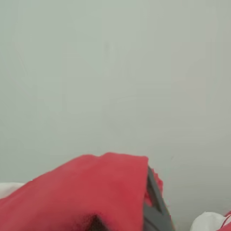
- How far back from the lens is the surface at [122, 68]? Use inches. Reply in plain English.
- The depth of the surface at [122, 68] is 23.3 in.
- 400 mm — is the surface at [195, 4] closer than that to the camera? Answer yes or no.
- No.
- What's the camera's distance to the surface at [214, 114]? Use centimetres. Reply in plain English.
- Looking through the camera, the surface at [214, 114] is about 60.8 cm away.
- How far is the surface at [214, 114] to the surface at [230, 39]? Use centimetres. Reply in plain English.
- The surface at [214, 114] and the surface at [230, 39] sit about 16.3 cm from each other.
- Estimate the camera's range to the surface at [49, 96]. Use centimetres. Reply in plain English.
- The depth of the surface at [49, 96] is 61.8 cm.
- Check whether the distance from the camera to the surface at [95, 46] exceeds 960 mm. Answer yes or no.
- No.
